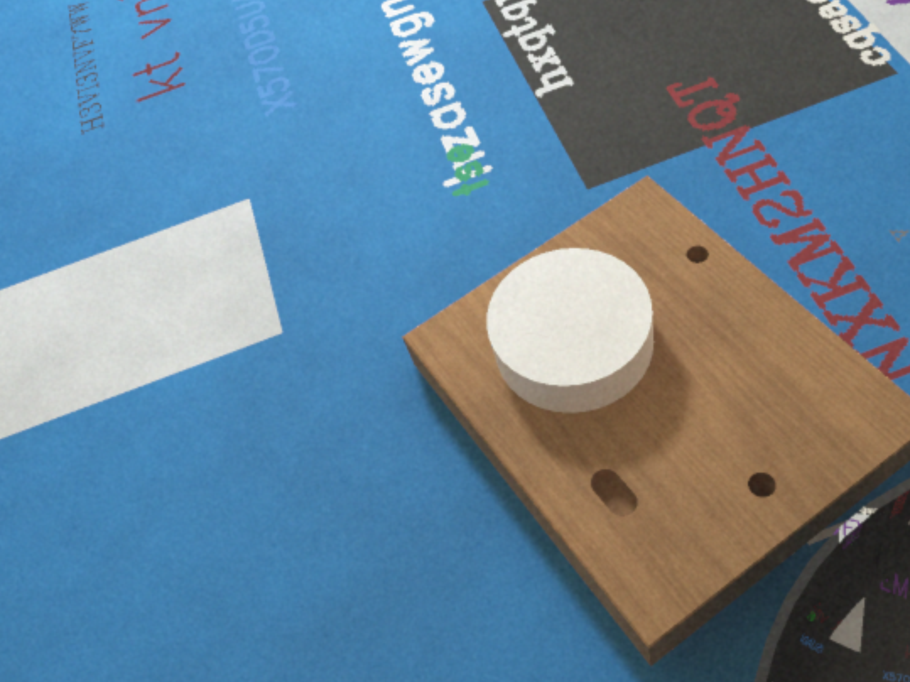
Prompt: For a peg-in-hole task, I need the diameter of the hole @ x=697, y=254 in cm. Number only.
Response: 0.7

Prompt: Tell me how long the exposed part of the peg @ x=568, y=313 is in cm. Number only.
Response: 1.6

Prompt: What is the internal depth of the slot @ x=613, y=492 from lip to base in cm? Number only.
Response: 0.6

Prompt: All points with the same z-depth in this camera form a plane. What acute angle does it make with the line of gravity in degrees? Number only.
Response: 55

